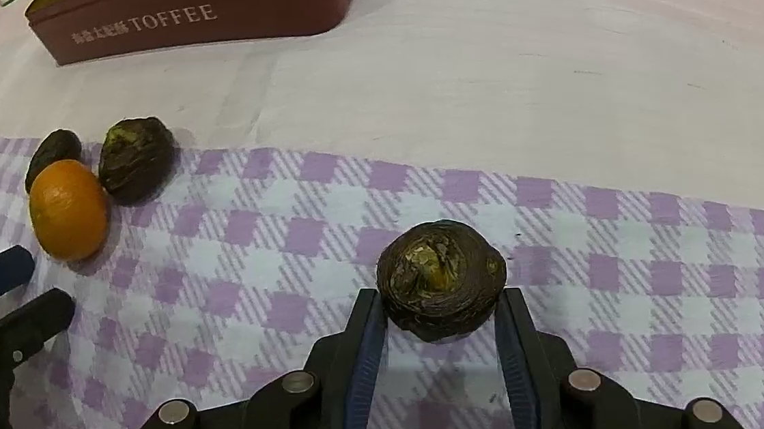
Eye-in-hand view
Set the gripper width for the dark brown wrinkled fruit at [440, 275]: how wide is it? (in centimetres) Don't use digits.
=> three centimetres
